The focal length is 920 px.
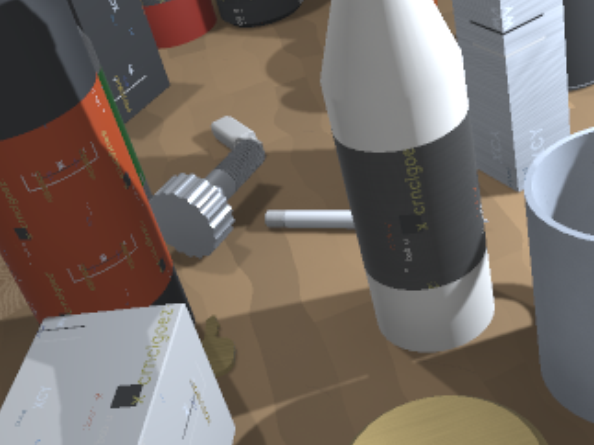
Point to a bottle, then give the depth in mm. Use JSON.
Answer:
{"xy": [399, 116], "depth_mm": 370}

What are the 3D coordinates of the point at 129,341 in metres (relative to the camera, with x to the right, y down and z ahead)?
(-0.068, 0.048, 0.374)

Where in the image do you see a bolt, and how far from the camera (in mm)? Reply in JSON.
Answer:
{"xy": [203, 205], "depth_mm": 528}

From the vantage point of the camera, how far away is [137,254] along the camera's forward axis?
1.466 ft

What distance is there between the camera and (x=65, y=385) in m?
0.361

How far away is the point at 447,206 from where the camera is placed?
399 mm

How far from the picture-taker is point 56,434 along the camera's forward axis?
33.9 cm

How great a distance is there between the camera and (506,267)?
1.582 ft

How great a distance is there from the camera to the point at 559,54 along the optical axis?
50.3cm

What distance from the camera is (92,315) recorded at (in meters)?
0.395

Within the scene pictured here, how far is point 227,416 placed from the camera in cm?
42.2
